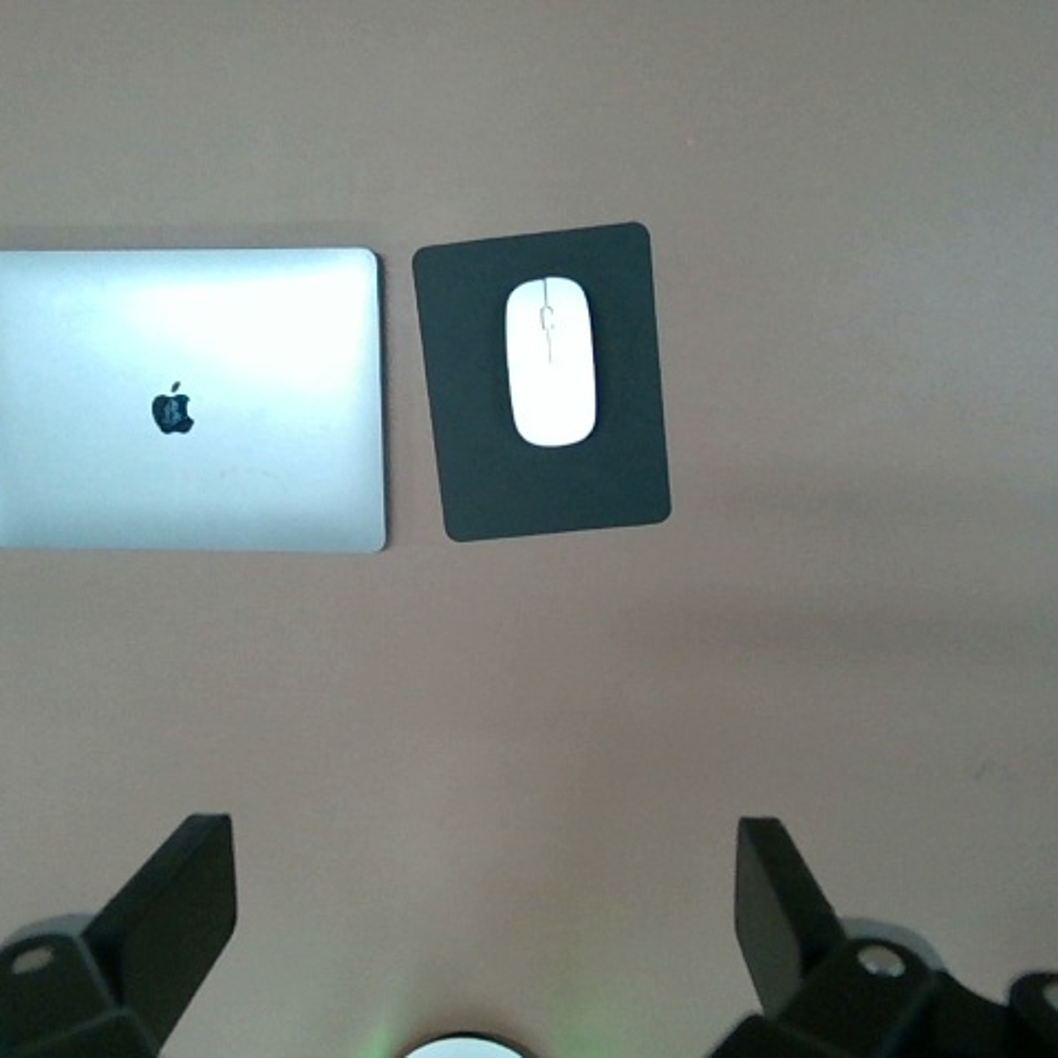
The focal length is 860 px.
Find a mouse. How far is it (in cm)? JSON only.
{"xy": [547, 309], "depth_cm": 58.3}
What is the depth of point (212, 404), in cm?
60.5
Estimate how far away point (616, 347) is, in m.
0.59
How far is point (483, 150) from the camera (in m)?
0.57
